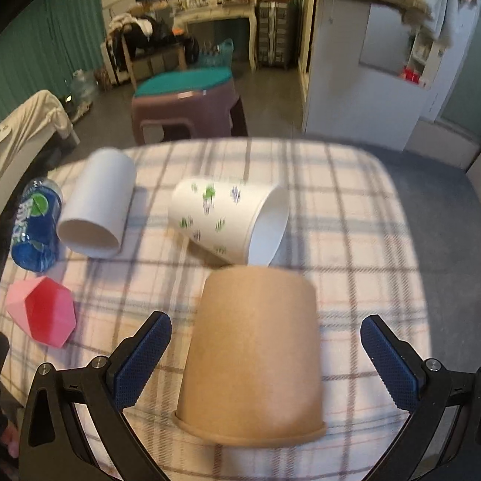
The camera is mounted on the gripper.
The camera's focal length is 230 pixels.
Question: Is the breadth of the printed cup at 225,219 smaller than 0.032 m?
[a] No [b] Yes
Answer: a

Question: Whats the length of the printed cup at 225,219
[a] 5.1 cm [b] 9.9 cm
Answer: b

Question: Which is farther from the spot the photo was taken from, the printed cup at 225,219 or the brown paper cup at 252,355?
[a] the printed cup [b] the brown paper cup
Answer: a

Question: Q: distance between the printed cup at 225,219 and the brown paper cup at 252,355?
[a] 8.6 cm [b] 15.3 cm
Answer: a

